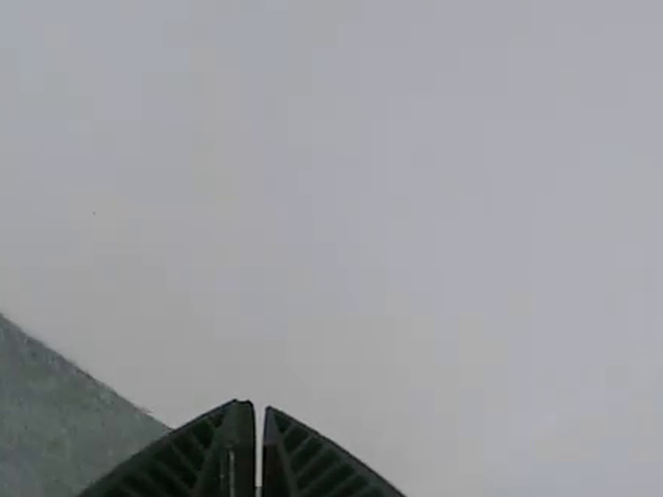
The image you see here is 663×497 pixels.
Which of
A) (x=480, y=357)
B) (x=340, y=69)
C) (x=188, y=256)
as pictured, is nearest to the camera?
(x=340, y=69)

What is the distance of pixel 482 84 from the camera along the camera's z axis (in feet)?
1.52

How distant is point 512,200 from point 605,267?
98 mm

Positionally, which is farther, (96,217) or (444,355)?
(444,355)

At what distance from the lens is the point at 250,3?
42.9cm

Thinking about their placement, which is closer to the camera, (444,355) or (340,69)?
(340,69)

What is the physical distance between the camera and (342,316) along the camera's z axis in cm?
55.6

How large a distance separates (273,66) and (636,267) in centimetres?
31.4

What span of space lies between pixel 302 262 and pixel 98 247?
0.15 metres

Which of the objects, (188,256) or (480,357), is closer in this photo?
(188,256)

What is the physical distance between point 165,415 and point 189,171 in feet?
0.79

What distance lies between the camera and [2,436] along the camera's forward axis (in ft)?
1.50

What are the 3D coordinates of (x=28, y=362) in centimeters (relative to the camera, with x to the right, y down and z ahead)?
(-23.0, 8.6, 51.0)

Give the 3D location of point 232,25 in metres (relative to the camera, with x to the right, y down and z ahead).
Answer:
(-0.062, -0.138, 0.433)

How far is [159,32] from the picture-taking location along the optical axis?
0.43m

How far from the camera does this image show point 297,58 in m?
0.45

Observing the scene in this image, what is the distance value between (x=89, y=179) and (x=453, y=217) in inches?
10.35

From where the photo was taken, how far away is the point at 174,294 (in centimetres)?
53.5

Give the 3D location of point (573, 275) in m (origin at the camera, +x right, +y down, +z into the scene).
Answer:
(0.187, 0.021, 0.540)

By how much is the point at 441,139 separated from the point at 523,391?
0.25m

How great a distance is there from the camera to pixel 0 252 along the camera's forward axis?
0.51 m

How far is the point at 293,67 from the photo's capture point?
17.67 inches

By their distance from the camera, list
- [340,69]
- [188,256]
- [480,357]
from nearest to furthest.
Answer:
[340,69] → [188,256] → [480,357]
